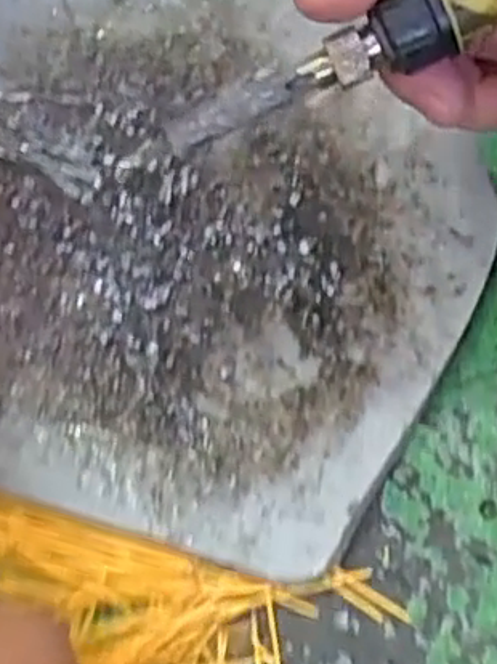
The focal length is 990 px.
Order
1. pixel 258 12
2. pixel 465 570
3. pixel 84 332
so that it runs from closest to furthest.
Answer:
pixel 465 570 → pixel 84 332 → pixel 258 12

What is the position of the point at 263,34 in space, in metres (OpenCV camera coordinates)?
(0.005, -0.105, 0.348)

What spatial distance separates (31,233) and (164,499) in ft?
0.329

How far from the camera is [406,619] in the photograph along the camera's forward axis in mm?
259

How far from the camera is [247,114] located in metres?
0.232

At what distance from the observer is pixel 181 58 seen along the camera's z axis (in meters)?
0.344

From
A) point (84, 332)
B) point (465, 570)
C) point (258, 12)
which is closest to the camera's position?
point (465, 570)

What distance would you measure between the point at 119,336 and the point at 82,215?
0.047 m

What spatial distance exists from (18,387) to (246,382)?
67 millimetres

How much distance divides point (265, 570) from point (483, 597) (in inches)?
2.31

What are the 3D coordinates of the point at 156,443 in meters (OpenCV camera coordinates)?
(-0.026, 0.031, 0.277)

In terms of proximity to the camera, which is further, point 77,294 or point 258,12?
point 258,12

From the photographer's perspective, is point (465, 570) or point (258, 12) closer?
point (465, 570)

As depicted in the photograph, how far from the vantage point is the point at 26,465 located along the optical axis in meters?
0.279

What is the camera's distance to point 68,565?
272 mm

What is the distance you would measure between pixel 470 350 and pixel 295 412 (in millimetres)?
58

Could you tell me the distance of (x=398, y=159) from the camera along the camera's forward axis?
31.3 cm

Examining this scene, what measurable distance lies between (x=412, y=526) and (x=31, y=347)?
4.84 inches

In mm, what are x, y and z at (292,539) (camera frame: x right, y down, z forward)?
(12, 55, 260)

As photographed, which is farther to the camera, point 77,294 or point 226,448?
point 77,294

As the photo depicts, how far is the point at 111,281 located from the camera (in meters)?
0.304

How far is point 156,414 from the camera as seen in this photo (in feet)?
0.923

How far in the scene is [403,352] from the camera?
0.927 ft
